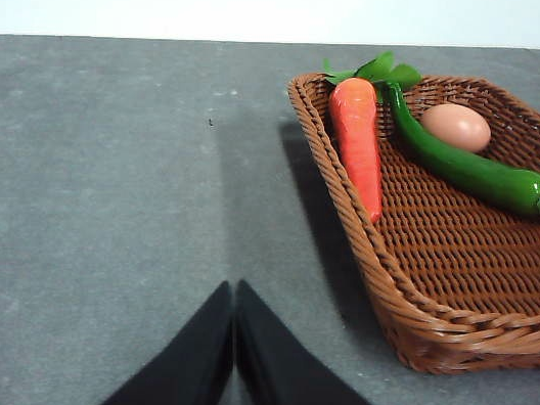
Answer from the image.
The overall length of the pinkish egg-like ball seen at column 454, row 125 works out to 2.3 in.
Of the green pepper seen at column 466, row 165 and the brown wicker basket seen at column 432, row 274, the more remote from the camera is the green pepper.
